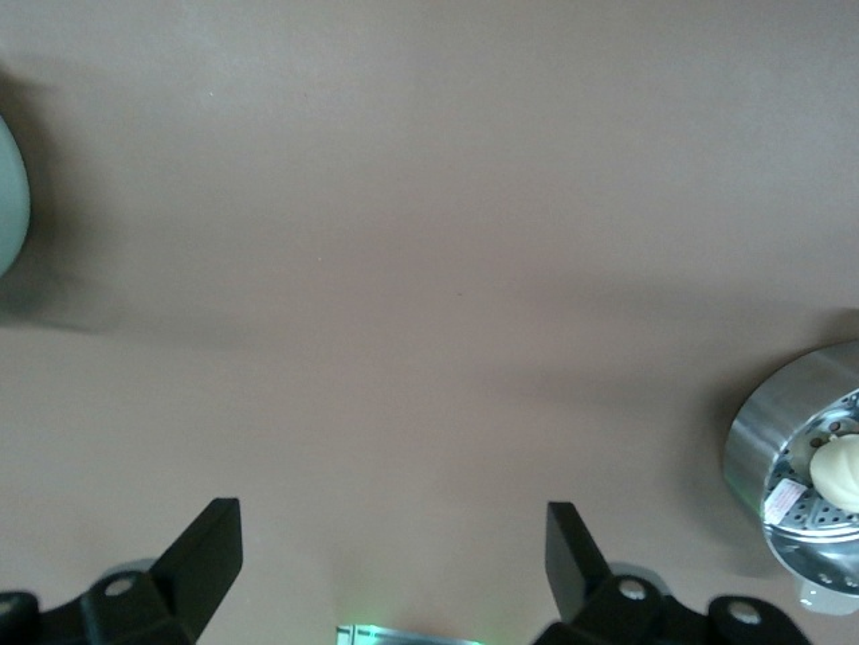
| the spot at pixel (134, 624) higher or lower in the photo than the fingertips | lower |
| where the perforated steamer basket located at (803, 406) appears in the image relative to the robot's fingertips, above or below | above |
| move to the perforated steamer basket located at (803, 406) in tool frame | 343 mm right / 47 mm down / 287 mm forward |
